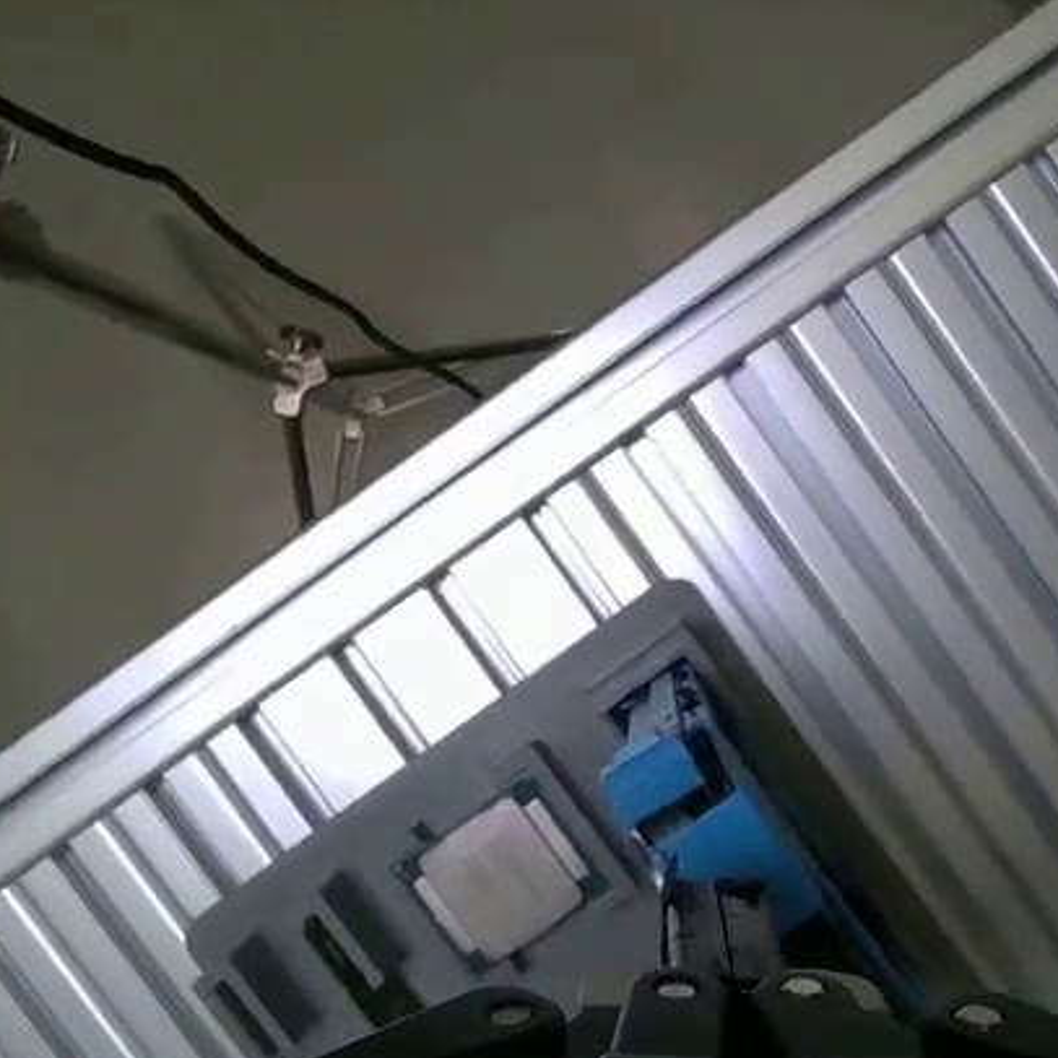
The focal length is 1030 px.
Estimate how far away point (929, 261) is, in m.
0.334
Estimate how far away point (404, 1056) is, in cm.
10.7
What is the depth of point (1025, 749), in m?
0.339
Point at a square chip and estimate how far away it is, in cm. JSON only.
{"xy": [503, 869], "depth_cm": 32.0}
